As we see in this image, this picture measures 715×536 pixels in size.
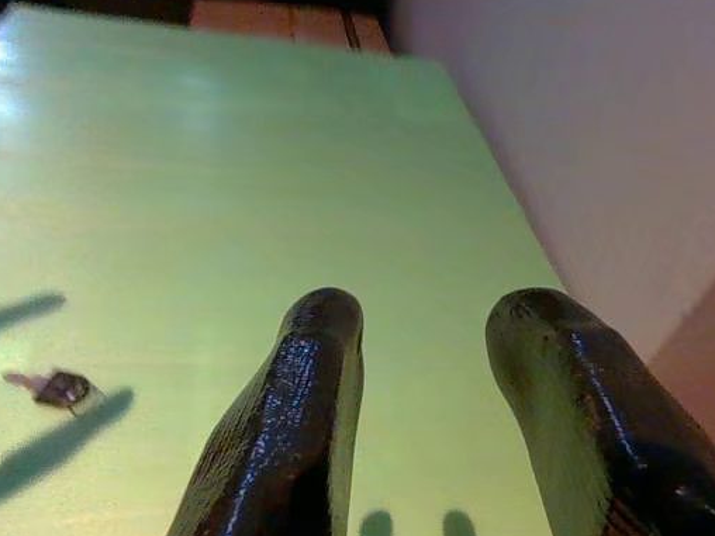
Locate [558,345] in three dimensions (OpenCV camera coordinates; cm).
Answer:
(2.8, 1.1, 7.6)

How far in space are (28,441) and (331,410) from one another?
24.3cm

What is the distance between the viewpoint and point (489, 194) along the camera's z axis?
452mm

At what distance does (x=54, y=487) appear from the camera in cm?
24.2

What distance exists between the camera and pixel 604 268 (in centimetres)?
39.9

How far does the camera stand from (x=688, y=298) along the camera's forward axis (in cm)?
32.2

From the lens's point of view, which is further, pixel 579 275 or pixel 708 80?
pixel 579 275

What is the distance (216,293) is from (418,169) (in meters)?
0.209

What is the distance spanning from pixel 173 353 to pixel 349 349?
9.48 inches

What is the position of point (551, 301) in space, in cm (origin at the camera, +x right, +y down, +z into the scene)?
(3.1, 0.5, 8.9)

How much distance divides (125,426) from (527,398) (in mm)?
229

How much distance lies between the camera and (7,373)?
0.909ft

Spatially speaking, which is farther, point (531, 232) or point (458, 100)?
point (458, 100)

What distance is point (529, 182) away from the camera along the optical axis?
1.633 ft

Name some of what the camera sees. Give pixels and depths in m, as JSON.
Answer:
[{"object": "key", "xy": [61, 388], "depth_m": 0.274}]

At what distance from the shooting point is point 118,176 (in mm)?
394

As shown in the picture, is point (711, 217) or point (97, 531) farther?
point (711, 217)

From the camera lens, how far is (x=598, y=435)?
0.062 metres
